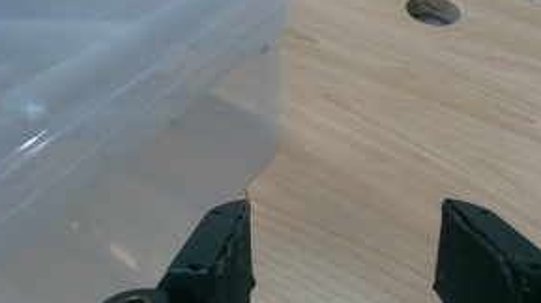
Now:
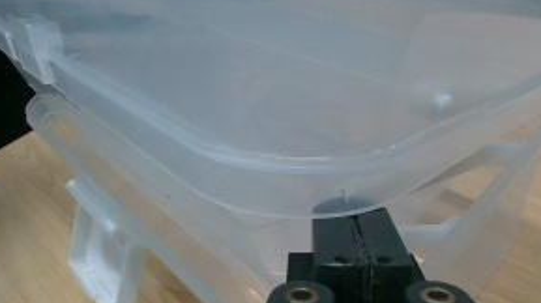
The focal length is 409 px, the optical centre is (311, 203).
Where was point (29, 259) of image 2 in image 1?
out of view
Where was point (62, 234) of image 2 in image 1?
out of view
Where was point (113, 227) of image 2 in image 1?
out of view
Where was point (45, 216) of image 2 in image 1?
out of view
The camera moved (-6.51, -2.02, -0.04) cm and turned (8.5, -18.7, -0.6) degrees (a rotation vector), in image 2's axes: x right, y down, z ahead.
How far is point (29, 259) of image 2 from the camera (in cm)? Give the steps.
Match in image 1: out of view, so can't triangulate
Estimated depth: about 33.7 cm
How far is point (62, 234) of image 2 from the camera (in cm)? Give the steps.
Match in image 1: out of view, so can't triangulate
Estimated depth: about 35.0 cm
